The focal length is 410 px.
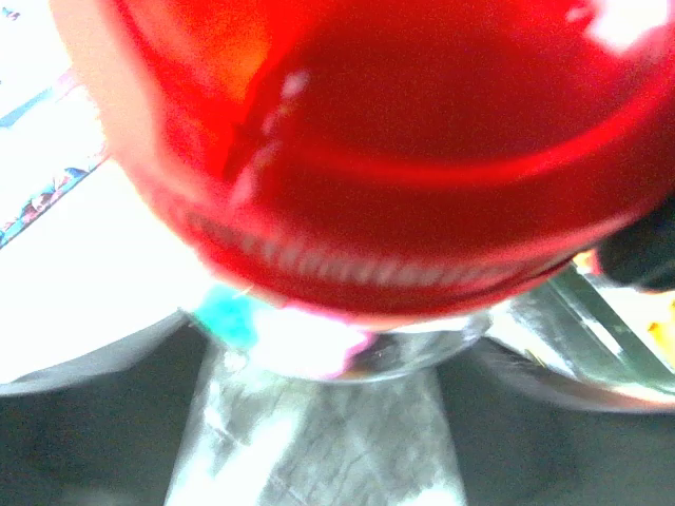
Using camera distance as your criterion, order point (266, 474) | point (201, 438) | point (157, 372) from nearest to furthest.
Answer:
point (157, 372)
point (201, 438)
point (266, 474)

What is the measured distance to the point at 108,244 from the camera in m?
0.16

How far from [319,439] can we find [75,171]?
0.14 metres

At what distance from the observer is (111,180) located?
0.541 ft

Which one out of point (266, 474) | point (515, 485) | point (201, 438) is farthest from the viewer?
point (266, 474)

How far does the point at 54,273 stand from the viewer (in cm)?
15.4

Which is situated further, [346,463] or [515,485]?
[346,463]

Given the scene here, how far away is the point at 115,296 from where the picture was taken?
0.15 meters

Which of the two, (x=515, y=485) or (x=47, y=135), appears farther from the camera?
(x=47, y=135)

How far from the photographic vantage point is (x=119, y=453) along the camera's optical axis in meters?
0.07

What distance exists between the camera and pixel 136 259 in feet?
0.52

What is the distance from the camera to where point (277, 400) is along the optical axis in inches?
5.84

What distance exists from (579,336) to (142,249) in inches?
6.78

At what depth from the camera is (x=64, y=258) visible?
156 millimetres

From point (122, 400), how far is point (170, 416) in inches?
0.81

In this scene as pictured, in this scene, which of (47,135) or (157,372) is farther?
(47,135)

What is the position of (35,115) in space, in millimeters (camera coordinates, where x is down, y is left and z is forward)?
(-56, 120, 163)

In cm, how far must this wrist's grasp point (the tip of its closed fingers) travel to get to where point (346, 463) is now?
5.7

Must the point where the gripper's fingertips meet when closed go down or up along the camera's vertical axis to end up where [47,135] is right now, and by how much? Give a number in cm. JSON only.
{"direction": "up", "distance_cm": 6.3}

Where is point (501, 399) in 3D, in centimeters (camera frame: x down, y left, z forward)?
(2.2, -2.5, 6.3)

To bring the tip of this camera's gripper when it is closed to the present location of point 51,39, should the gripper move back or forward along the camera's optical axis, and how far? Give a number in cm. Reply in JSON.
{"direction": "forward", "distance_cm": 2.8}

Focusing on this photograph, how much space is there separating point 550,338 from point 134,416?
14.7 cm

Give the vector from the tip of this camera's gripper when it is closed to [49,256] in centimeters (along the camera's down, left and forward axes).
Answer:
(-1.7, 10.3, 0.6)

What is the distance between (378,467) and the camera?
14.5cm

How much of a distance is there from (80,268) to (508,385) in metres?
0.15

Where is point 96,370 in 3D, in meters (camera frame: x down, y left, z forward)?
(0.022, 0.047, 0.080)

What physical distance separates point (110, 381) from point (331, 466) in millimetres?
97
